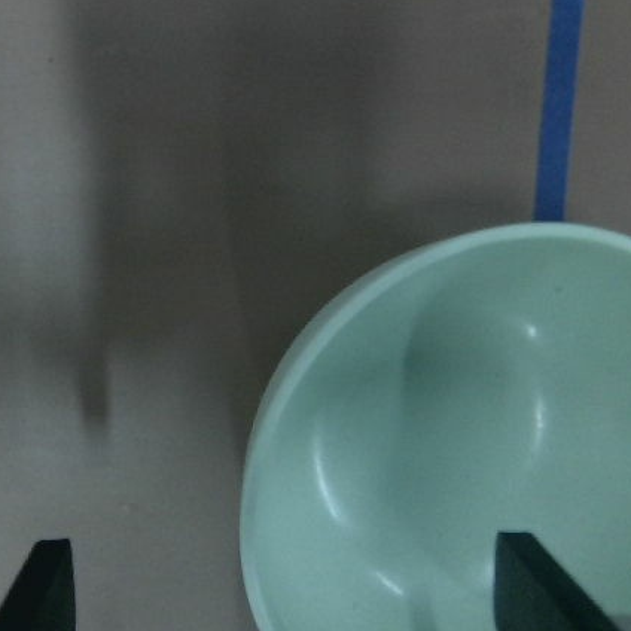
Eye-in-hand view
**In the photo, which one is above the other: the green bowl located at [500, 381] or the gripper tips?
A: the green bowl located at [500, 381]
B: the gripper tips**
A: the green bowl located at [500, 381]

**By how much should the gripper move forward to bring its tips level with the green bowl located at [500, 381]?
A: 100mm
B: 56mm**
B: 56mm

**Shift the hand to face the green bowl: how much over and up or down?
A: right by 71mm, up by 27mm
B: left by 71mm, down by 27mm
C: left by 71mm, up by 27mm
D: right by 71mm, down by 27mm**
A: right by 71mm, up by 27mm

